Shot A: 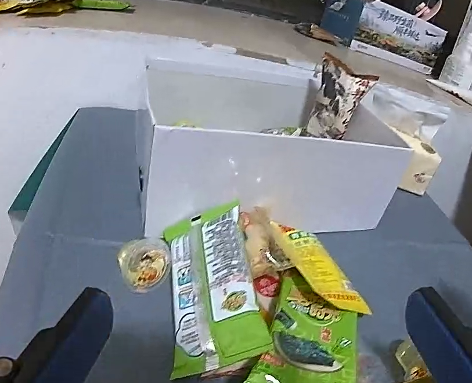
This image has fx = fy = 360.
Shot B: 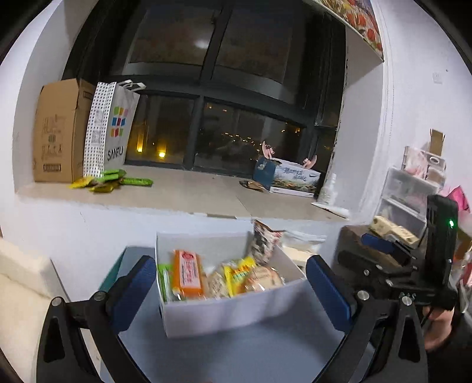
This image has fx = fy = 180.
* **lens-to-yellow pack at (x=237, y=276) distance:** 387 mm
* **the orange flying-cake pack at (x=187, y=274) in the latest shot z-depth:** 316 mm
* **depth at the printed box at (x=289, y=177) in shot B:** 887 mm
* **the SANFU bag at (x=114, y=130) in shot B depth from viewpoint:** 621 mm
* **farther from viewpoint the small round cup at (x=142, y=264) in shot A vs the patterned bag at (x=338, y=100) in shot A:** the patterned bag
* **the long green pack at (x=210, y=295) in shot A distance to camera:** 252 mm
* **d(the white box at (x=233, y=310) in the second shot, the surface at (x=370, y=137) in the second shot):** 895 mm
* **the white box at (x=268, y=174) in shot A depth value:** 324 mm
